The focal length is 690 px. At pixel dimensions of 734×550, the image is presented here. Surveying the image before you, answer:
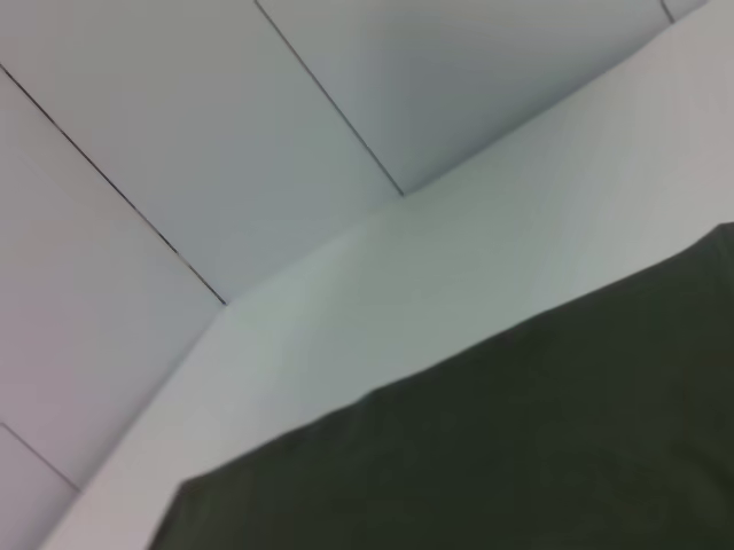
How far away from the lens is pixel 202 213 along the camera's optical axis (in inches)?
45.11

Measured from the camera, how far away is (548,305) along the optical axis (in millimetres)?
500

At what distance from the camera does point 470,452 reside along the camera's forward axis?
41.9 centimetres

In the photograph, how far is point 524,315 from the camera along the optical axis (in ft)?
1.681

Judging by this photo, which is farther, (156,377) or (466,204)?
(156,377)

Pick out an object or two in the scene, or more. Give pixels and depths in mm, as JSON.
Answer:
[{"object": "shirt", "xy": [516, 446], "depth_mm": 393}]

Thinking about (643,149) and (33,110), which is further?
(33,110)

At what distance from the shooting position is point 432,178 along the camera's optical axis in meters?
1.014

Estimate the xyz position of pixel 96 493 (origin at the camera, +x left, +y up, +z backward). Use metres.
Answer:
(0.345, -0.271, -0.872)

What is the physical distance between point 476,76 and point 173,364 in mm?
646

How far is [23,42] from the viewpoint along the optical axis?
3.384 feet

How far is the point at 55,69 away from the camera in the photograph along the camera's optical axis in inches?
41.22

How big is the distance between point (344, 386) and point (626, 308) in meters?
0.283

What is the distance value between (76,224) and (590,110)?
764 millimetres

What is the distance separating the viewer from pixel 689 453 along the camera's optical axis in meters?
0.309

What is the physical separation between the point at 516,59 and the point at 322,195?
0.354 metres

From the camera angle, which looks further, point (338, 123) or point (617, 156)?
point (338, 123)

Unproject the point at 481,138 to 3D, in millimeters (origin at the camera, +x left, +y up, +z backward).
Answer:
(-148, 192, -966)
